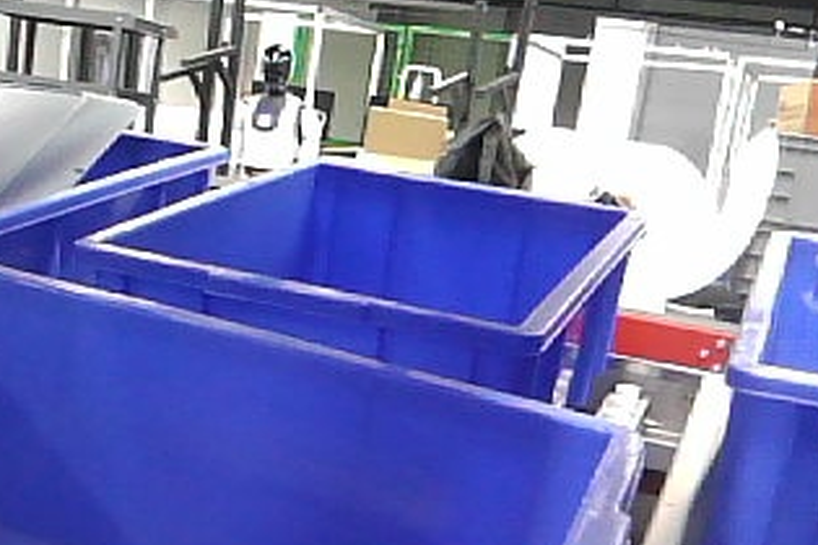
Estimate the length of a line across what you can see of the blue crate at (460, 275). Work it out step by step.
Actual size ≈ 37.4 cm
Edges: (183, 206), (617, 314)
Apparent size = √((617 − 183)² + (314 − 206)²) = 447 px
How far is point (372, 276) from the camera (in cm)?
124.0
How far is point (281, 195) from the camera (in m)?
1.183
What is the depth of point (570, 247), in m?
1.159
